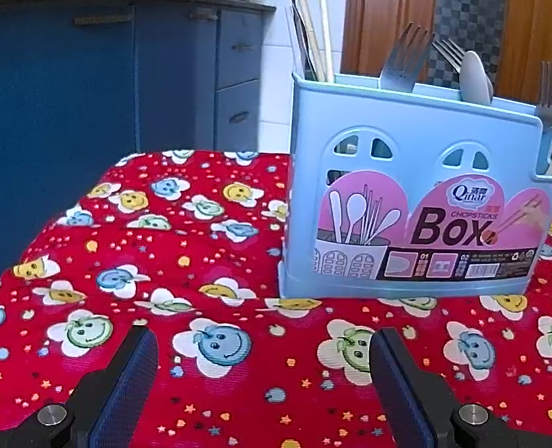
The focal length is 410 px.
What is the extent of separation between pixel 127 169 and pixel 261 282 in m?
0.257

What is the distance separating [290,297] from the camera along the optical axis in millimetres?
251

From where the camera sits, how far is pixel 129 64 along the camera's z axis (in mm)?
711

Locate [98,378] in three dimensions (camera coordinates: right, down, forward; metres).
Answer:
(-0.043, 0.038, 0.088)

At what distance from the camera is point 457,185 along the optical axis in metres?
0.213

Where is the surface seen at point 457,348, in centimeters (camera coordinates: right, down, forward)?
(10.5, 7.1, 21.1)

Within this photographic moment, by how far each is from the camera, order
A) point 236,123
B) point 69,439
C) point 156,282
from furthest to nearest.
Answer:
point 236,123 > point 156,282 > point 69,439

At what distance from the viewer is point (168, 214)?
358 mm

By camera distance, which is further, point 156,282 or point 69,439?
point 156,282

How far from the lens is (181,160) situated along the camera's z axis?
0.457 meters

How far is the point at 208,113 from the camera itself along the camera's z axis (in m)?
1.108

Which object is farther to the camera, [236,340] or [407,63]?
[407,63]

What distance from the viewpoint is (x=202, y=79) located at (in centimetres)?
101.9

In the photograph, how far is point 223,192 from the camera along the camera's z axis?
1.307 feet

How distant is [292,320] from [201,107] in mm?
934

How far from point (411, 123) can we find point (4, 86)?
1.716 feet

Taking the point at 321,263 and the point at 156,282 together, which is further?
the point at 156,282

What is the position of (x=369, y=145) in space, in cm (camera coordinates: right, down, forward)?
(4.9, -4.1, 20.8)

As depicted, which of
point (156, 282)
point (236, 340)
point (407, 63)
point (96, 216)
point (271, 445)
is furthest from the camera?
point (96, 216)

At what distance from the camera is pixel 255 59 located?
134.6 centimetres

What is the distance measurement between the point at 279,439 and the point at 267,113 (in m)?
1.442

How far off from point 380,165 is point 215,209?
0.650ft

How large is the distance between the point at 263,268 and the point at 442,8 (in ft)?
4.181
